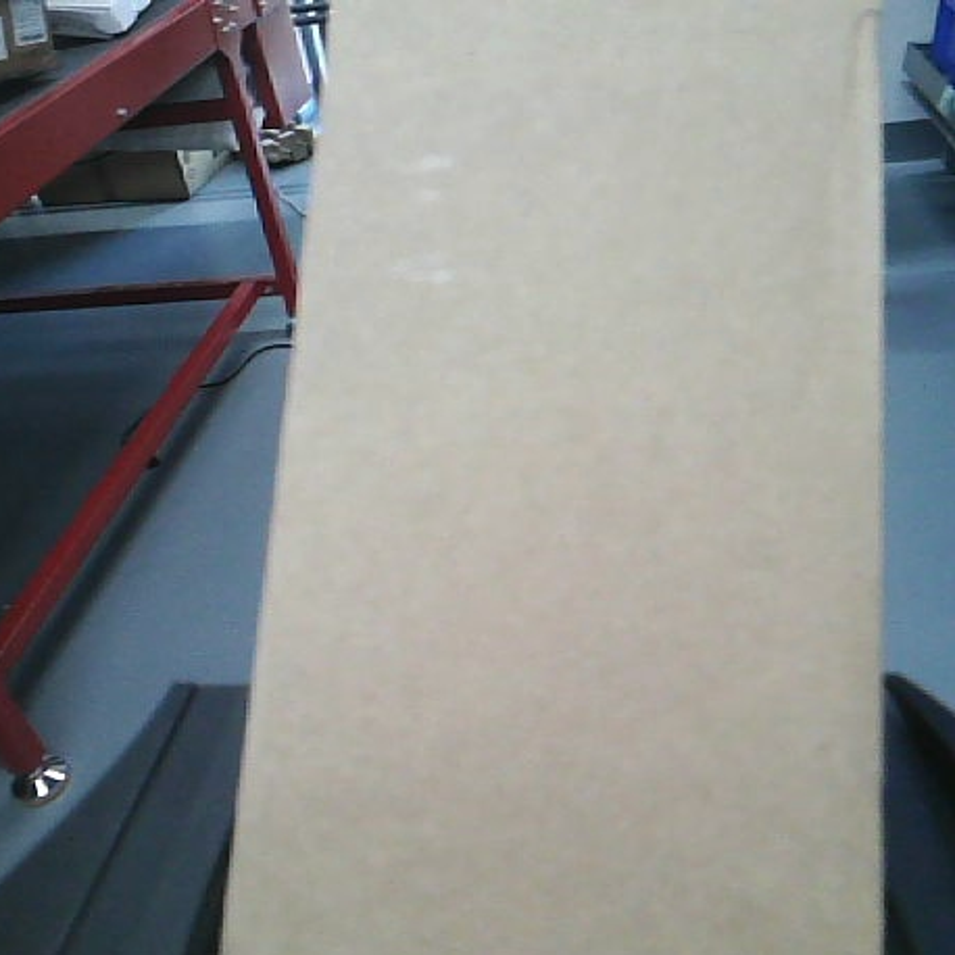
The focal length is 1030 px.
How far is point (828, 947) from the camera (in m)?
0.072
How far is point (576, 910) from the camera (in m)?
0.073
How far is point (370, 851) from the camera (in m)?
0.075
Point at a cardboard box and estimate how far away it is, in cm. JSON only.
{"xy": [561, 751], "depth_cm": 7.5}
